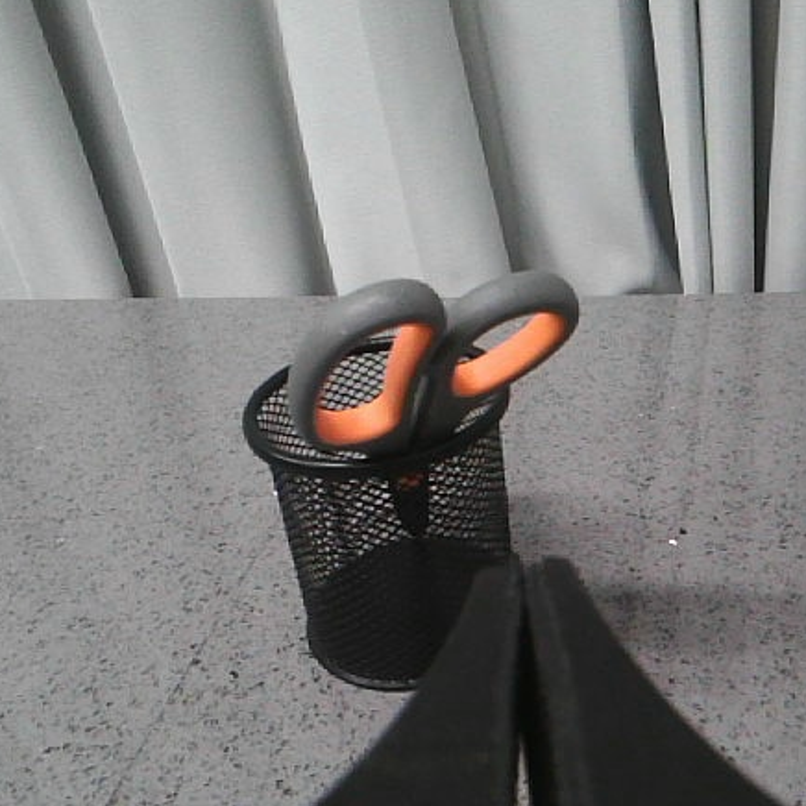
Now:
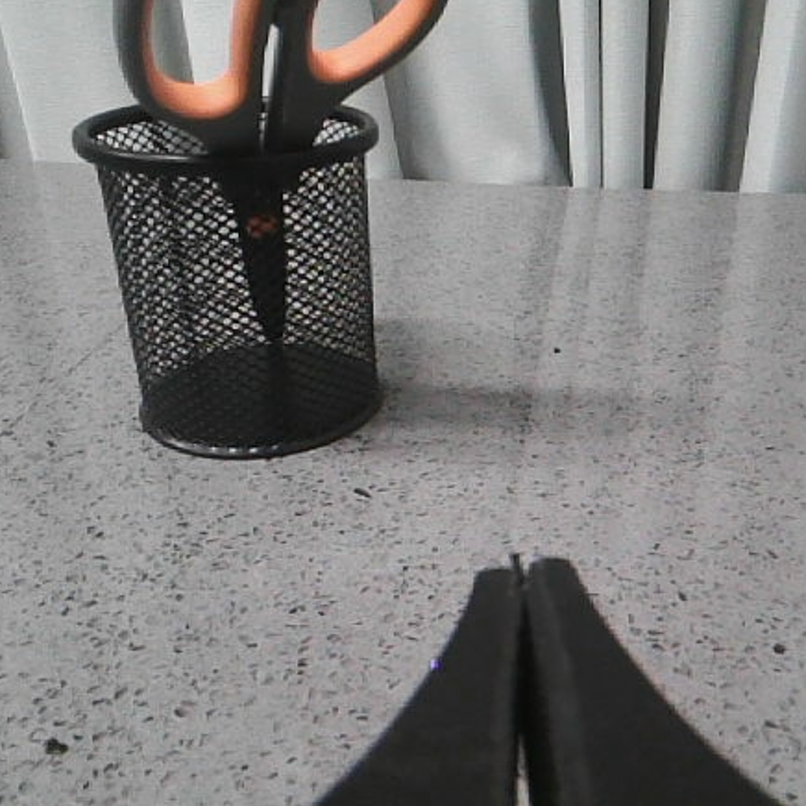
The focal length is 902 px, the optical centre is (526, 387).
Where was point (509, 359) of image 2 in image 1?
[637, 545]
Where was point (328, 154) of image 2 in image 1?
[466, 437]
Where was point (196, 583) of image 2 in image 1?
out of view
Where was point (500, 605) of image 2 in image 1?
on the gripper
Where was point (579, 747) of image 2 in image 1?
on the gripper
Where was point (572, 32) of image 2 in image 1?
[676, 149]
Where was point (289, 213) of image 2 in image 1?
[436, 493]
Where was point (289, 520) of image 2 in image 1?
hidden
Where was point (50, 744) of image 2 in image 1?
out of view
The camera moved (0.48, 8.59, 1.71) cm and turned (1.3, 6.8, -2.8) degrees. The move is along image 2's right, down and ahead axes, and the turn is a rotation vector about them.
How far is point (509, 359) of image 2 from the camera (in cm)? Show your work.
In image 1: (637, 545)
Lens distortion: small
Corrected for the turn = (637, 545) rotated by (-1.3, -6.8, 2.8) degrees = (521, 568)
Parallax in y = 568 − 359 = 209 px
Pixels from centre = 568 − 387 = 181 px
Depth = (focal length × move down − pixels from centre × move ahead) ÷ parallax = (902 × 8.59 − 181 × 1.71) ÷ 209 = (7748.18 − 309.51) ÷ 209 = 7438.67 ÷ 209 = 35.6 cm
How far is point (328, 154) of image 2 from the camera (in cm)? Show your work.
In image 1: (466, 437)
Lens distortion: small
Corrected for the turn = (466, 437) rotated by (-1.3, -6.8, 2.8) degrees = (354, 453)
Parallax in y = 453 − 154 = 299 px
Pixels from centre = 453 − 387 = 66 px
Depth = (focal length × move down − pixels from centre × move ahead) ÷ parallax = (902 × 8.59 − 66 × 1.71) ÷ 299 = (7748.18 − 112.86) ÷ 299 = 7635.32 ÷ 299 = 25.5 cm
